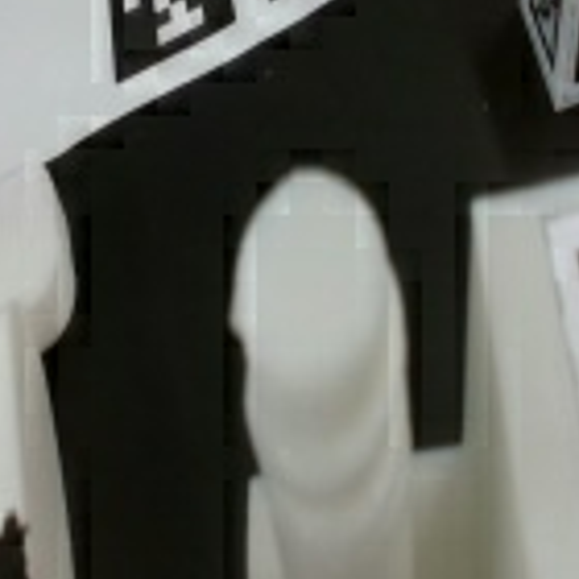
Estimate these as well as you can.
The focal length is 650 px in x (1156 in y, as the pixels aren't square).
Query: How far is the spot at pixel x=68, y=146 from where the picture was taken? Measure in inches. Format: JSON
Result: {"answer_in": 9.3}
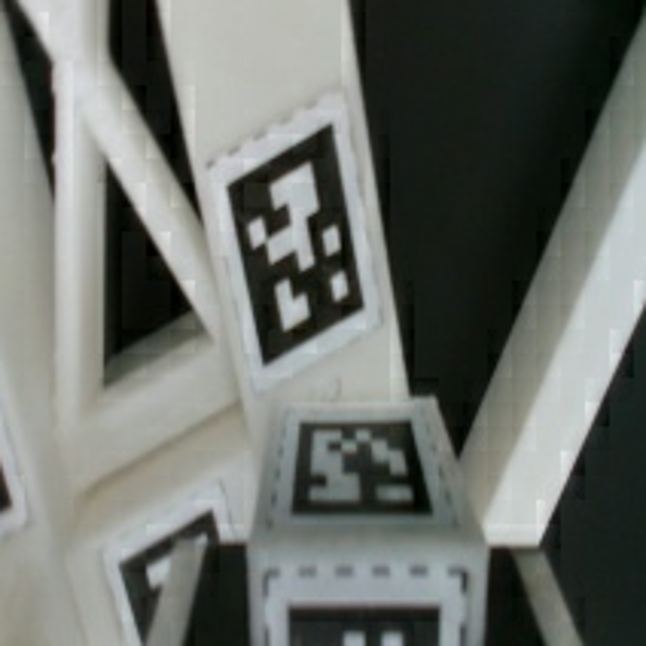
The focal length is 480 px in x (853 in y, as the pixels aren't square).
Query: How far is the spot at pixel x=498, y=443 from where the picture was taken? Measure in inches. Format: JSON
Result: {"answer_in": 7.2}
